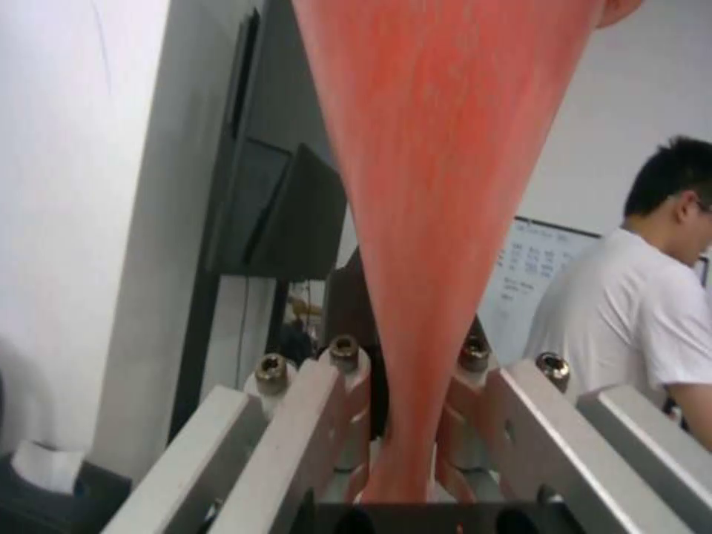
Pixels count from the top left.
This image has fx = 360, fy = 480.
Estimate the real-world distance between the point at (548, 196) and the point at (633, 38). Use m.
0.95 m

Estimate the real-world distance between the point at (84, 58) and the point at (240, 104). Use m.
0.28 m

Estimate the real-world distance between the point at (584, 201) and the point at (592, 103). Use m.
0.49 m

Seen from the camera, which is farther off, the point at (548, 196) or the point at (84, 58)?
the point at (548, 196)

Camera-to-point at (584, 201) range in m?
2.35 m

